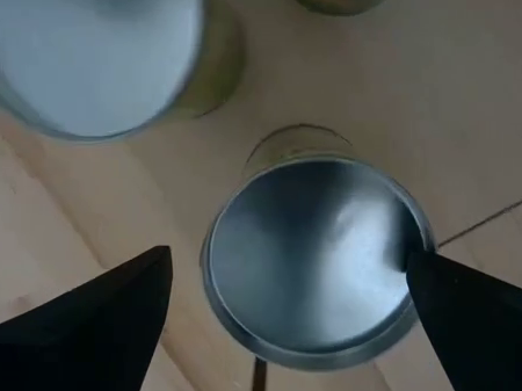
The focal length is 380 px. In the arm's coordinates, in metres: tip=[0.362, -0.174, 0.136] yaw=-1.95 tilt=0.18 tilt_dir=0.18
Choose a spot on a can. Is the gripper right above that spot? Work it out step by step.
Can: pixel (317, 230)
Where the gripper would land: (299, 263)
Error right in the image ≈ 0.005 m
Error up in the image ≈ 0.011 m
Image right, in the arm's axes = (cos(yaw), sin(yaw)) = (cos(-1.95), sin(-1.95)) = (-0.370, -0.929)
Image up, in the arm's axes = (-sin(yaw), cos(yaw)) = (0.929, -0.370)
Move = error right × image right + error up × image up = 0.005 × (-0.370, -0.929) + 0.011 × (0.929, -0.370) = (0.008, -0.009) m
Target = tip + move = (0.362, -0.174) + (0.008, -0.009) = (0.370, -0.183) m
Length of the move = √(0.008² + (-0.009)²) = 0.012 m
Lined up (within 0.02 m)? 0.012 < 0.02, so yes
